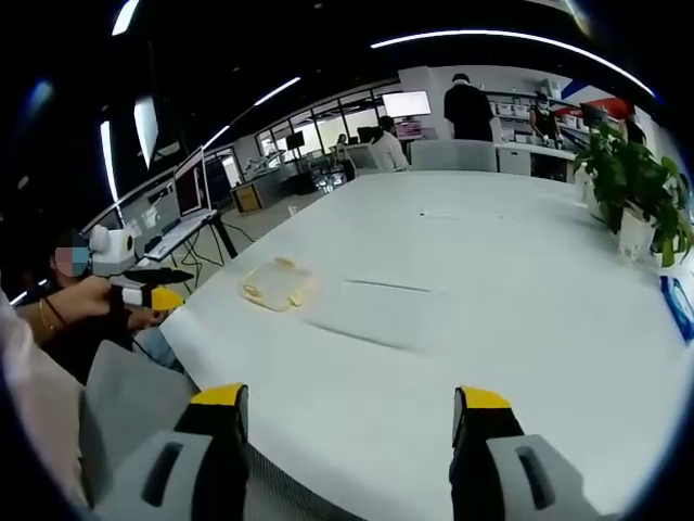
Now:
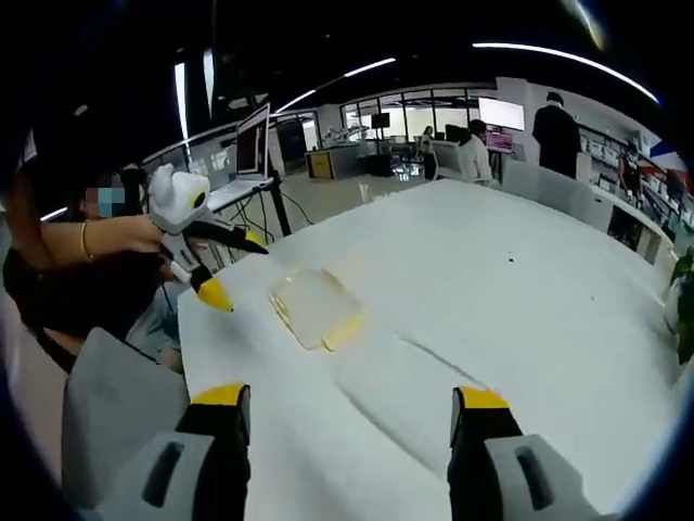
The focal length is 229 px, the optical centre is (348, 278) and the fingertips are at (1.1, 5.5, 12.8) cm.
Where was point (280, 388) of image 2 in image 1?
[267, 341]
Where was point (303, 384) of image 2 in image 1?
[283, 332]
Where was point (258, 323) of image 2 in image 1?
[236, 311]
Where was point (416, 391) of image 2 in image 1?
[370, 307]
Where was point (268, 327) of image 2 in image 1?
[244, 310]
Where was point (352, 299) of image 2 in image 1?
[304, 270]
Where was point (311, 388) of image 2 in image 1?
[291, 332]
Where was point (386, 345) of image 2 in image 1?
[338, 289]
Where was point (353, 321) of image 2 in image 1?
[309, 283]
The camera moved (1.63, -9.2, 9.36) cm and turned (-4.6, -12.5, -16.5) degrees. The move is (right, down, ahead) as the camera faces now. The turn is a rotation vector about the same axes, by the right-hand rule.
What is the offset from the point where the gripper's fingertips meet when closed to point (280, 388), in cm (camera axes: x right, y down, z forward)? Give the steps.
Same point in image 1: (267, 341)
Lens distortion: too large to triangulate
Estimated depth ≈ 24.7 cm
Right of the camera ≈ -8.3 cm
Down from the camera ≈ 13.3 cm
From the fingertips = (right, down, depth) − fingertips = (-8.3, 13.3, 24.7) − (1.1, 5.5, 12.8) = (-9.4, 7.8, 11.9) cm
Between the fingers? no
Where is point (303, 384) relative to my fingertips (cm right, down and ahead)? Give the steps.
Same point in image 1: (283, 332)
Lens distortion: too large to triangulate
Estimated depth ≈ 24.9 cm
Right of the camera ≈ -5.4 cm
Down from the camera ≈ 12.7 cm
From the fingertips = (right, down, depth) − fingertips = (-5.4, 12.7, 24.9) − (1.1, 5.5, 12.8) = (-6.5, 7.2, 12.1) cm
Between the fingers? no
